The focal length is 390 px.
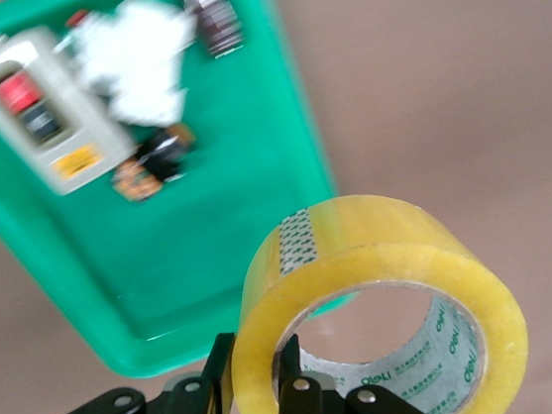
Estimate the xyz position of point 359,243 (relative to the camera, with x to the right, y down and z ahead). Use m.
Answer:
(0.026, 0.011, 0.120)

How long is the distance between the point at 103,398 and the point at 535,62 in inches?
15.67

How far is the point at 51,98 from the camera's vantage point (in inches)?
9.83

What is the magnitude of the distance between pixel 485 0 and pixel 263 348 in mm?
325

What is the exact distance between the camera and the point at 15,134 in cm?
25.4

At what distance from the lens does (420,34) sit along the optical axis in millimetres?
310

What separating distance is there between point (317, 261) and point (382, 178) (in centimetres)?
25.8

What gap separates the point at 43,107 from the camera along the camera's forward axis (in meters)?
0.25

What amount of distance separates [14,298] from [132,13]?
28.7cm

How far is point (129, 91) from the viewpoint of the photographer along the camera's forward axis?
26.8cm

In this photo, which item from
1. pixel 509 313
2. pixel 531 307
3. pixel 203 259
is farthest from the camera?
pixel 531 307

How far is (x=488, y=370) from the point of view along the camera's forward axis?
139 mm

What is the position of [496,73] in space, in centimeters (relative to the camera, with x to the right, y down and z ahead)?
(19.2, -11.6, 33.1)

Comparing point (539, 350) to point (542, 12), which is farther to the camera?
point (539, 350)

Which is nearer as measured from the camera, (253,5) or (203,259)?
(253,5)

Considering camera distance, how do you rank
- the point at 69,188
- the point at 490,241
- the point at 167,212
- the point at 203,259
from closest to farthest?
1. the point at 69,188
2. the point at 167,212
3. the point at 203,259
4. the point at 490,241

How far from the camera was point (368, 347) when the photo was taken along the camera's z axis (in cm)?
44.8

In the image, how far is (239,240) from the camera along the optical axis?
0.36 meters

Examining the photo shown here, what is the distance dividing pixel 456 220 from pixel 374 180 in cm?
10.4

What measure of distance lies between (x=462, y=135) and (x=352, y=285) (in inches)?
11.27

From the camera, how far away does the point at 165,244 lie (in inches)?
14.11

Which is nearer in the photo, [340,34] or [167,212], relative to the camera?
[340,34]

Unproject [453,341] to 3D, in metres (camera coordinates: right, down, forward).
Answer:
(0.075, 0.057, 0.160)
